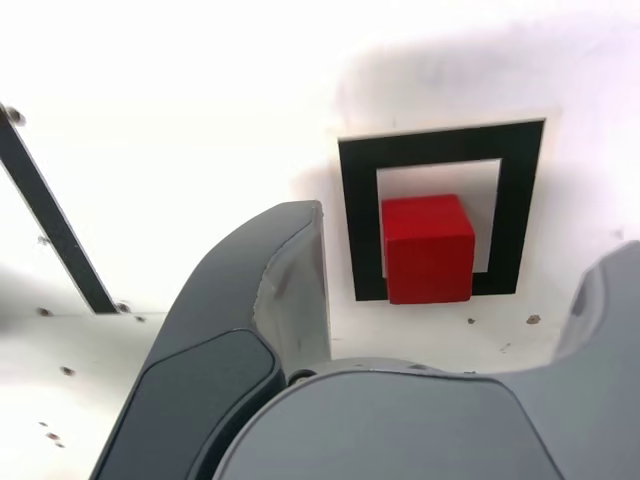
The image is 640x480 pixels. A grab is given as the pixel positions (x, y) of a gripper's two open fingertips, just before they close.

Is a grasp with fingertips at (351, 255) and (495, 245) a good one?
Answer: Yes

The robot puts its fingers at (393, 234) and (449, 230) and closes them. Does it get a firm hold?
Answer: No

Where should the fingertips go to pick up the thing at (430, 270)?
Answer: [[362, 242], [482, 233]]

